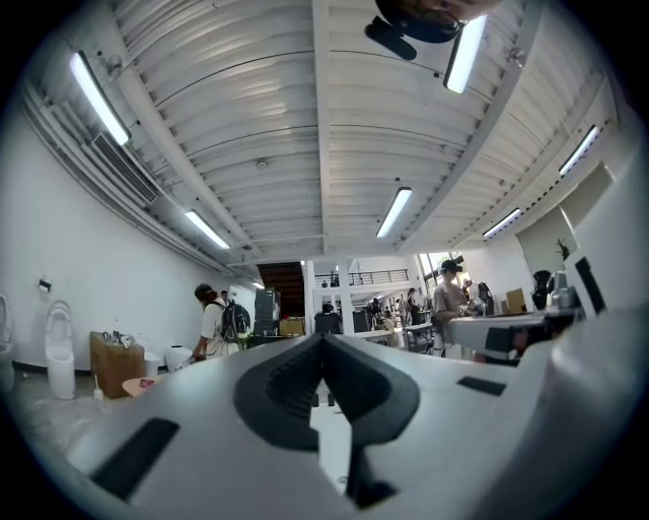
Let me know whether the backpack @ [237, 321] is farther from the camera than 1 meter. (yes/no)
yes

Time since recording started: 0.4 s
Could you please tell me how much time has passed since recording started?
0.4 seconds have passed since recording started.

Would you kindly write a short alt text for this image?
A fisheye view past a dark gripper shows people and equipment in a bright, workshop-like room.

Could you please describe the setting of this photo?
It is a large indoor space with white walls, a white ribbed ceiling and long strip lights.

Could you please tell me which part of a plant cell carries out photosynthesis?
The chloroplast

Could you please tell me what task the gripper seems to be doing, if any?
No clear task; it isn't visibly holding anything.

